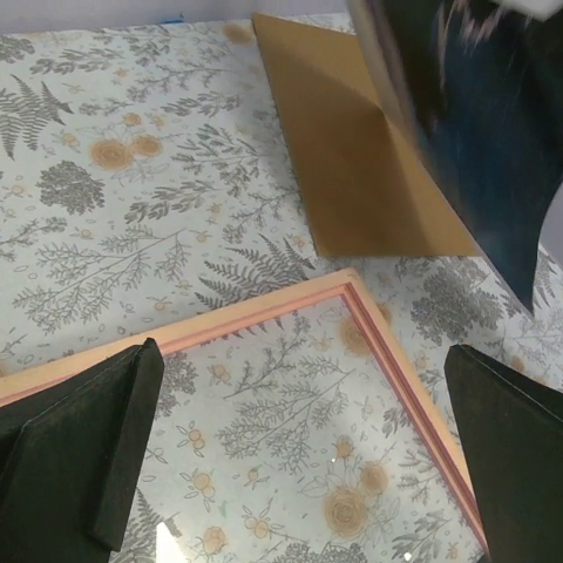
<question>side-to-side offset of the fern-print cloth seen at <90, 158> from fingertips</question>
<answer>From here, 218 mm left.</answer>
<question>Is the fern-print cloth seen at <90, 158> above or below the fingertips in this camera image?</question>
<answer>The fern-print cloth seen at <90, 158> appears above the fingertips in the camera image.</answer>
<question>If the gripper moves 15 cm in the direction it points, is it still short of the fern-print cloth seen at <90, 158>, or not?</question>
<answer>yes</answer>
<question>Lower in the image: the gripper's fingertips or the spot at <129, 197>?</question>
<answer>In the image, the gripper's fingertips appear lower than the spot at <129, 197>.</answer>
